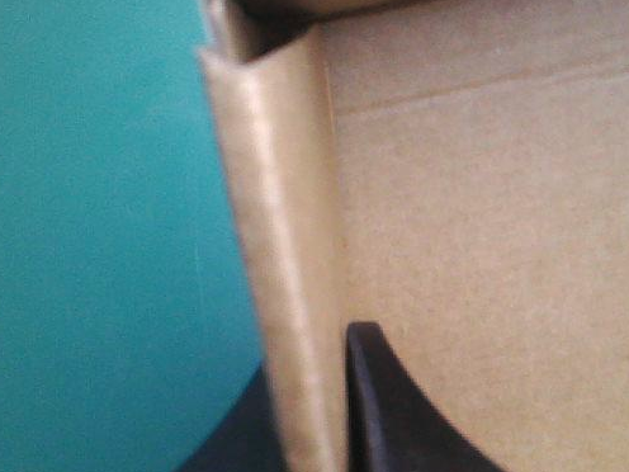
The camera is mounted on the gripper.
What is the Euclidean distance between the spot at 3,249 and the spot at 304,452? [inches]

12.4in.

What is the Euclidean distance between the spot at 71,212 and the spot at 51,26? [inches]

4.5in.

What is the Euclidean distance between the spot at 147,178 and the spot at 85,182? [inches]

1.4in.

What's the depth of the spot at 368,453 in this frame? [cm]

7.8cm.

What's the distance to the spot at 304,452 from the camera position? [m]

0.079m.

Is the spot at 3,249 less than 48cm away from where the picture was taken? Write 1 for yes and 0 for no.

1

